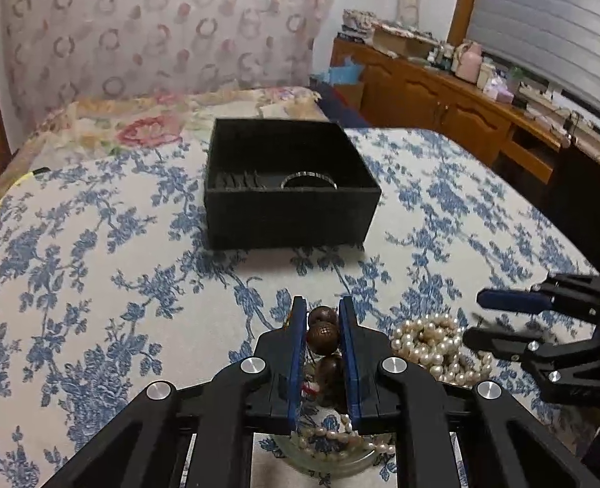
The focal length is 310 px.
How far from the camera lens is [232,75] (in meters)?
1.875

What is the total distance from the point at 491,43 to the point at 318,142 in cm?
189.9

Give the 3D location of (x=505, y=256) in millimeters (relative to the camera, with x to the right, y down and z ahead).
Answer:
(215, 16, 272)

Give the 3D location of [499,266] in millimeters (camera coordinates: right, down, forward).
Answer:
(197, 24, 259)

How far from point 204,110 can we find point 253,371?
1.266 meters

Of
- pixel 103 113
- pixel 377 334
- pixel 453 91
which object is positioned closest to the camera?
pixel 377 334

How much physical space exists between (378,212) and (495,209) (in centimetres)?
17.9

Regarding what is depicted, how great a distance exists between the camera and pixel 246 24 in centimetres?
164.4

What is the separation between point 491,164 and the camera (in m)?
1.188

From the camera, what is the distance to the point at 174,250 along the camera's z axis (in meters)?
0.230

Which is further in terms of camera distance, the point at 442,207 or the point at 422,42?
the point at 422,42

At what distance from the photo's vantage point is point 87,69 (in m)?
1.364

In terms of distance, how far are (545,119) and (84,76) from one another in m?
2.692

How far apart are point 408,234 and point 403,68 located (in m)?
1.655

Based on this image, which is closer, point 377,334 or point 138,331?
point 377,334

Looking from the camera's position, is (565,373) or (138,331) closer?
(565,373)

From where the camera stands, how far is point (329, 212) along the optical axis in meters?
0.226

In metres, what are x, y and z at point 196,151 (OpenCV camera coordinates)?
(-0.124, -0.108, 0.340)

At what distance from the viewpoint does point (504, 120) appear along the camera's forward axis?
3.491 ft

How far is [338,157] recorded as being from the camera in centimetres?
30.5

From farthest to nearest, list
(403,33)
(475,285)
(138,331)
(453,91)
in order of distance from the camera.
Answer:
(403,33), (453,91), (475,285), (138,331)

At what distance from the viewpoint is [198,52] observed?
1.660m
